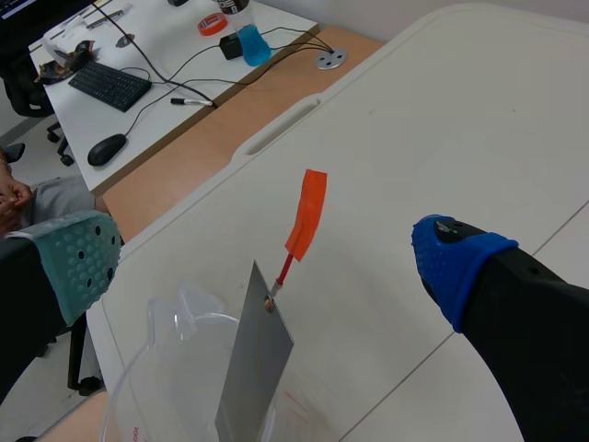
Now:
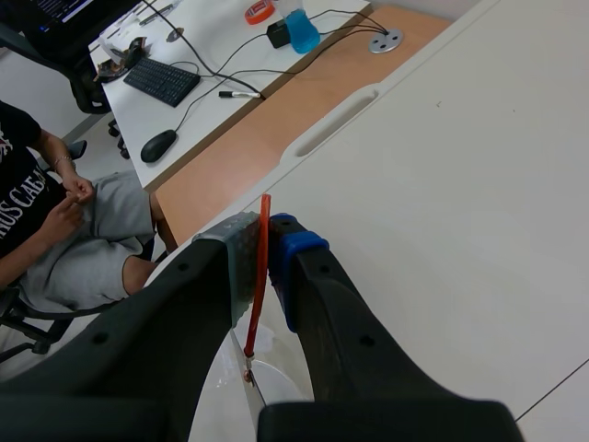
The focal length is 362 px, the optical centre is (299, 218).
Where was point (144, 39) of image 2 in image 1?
[91, 42]
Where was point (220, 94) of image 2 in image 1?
[172, 101]
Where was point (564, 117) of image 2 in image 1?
[468, 125]
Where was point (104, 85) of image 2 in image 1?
[46, 86]
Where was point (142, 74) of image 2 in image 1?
[89, 77]
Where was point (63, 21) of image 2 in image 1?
[2, 18]
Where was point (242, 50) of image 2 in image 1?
[195, 59]
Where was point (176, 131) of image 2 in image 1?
[126, 135]
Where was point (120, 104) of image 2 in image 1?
[64, 107]
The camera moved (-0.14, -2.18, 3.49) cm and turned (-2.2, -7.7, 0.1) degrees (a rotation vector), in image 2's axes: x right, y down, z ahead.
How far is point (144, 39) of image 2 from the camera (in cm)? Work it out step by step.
In image 1: (91, 42)
Lens distortion: small
With the camera's turn undone = (91, 42) rotated by (2.2, 7.7, -0.1) degrees = (148, 37)
Parallax in x = 148 − 144 = 4 px, too small to triangulate
Depth by eye ≈ 129.6 cm
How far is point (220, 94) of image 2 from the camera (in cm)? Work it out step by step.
In image 1: (172, 101)
Lens distortion: small
With the camera's turn undone = (172, 101) rotated by (2.2, 7.7, -0.1) degrees = (223, 90)
Parallax in y = 90 − 94 = -4 px, too small to triangulate
Depth by eye ≈ 88.8 cm
